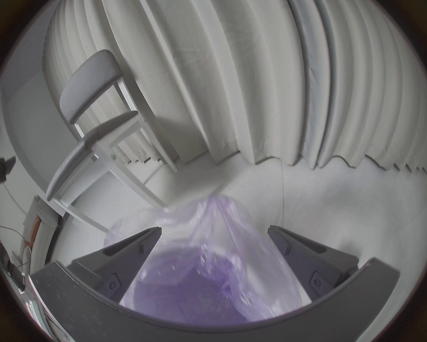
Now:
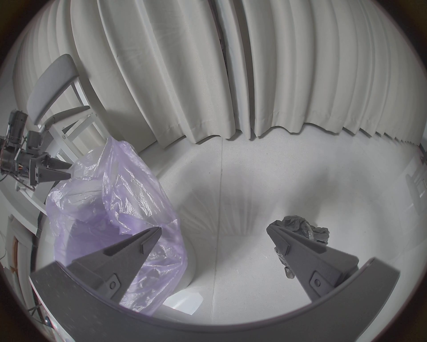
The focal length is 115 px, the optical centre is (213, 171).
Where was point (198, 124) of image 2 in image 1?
[260, 144]
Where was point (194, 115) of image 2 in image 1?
[259, 135]
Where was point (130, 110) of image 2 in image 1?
[183, 119]
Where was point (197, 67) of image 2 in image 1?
[271, 83]
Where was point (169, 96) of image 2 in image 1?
[230, 110]
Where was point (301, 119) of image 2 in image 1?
[363, 154]
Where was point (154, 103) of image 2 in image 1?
[214, 116]
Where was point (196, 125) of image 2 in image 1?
[258, 147]
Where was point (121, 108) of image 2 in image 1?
[173, 116]
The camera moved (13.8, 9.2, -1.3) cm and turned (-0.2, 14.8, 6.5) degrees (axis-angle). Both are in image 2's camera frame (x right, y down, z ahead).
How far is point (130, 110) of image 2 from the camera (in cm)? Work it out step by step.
In image 1: (183, 119)
Lens distortion: too large to triangulate
Depth by eye ≈ 51.5 cm
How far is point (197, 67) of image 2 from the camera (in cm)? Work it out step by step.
In image 1: (271, 83)
Lens distortion: too large to triangulate
Depth by eye ≈ 35.2 cm
